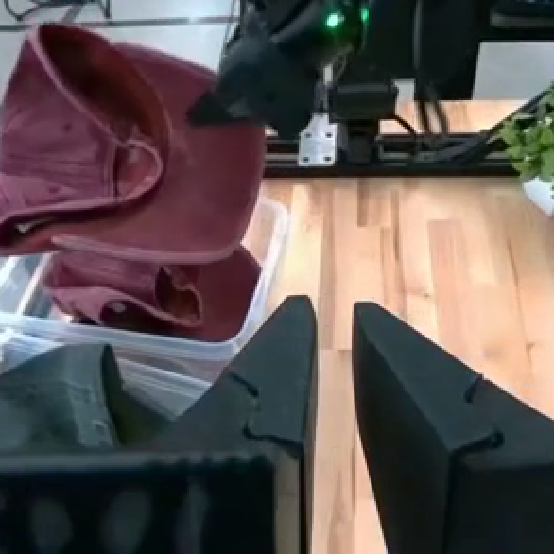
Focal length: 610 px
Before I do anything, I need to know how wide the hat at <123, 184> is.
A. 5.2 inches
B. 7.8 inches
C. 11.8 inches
B.
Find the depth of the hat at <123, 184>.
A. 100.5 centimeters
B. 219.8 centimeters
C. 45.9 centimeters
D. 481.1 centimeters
C.
